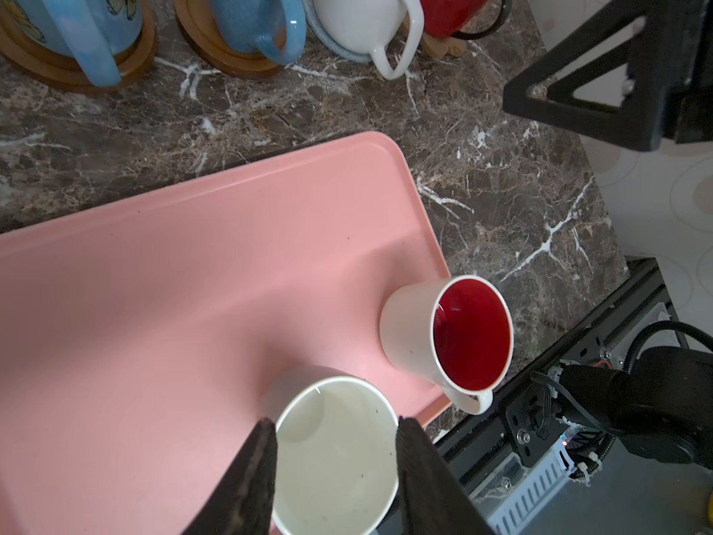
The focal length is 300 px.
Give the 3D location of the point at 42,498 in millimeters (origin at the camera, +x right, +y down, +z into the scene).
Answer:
(-201, 138, 177)

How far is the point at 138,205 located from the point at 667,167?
2.281 ft

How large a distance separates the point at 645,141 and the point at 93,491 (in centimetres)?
36.0

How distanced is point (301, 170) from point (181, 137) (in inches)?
4.11

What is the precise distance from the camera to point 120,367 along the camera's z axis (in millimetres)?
203

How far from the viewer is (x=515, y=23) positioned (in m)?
0.461

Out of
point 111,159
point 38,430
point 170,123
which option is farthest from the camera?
point 170,123

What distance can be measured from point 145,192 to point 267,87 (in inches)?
5.70

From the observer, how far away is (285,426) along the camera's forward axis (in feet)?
0.805

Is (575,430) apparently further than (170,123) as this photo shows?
Yes

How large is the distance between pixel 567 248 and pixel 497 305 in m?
0.258

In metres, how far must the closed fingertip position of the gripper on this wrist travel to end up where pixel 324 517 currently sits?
0.113

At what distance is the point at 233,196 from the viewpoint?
0.252 metres

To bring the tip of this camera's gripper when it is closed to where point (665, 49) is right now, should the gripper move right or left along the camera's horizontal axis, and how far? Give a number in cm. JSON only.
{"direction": "right", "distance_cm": 12.9}

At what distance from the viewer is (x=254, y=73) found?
0.888ft

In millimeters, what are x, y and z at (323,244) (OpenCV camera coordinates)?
(-32, -20, 282)

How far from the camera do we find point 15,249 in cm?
18.4

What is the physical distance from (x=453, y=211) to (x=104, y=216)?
335 millimetres

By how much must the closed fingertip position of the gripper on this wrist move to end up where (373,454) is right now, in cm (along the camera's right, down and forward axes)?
(1.8, 6.2, 10.1)

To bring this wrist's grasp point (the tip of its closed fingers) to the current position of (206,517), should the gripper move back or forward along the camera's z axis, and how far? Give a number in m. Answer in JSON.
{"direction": "back", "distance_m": 0.037}

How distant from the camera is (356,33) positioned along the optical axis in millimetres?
294

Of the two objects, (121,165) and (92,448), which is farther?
(121,165)

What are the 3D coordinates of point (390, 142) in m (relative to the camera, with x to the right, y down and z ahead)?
(0.035, -0.122, 0.317)

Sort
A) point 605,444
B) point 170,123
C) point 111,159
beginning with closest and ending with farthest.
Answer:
1. point 111,159
2. point 170,123
3. point 605,444

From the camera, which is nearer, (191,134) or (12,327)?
(12,327)

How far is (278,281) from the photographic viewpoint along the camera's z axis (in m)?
0.260

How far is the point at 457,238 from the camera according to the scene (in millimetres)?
358
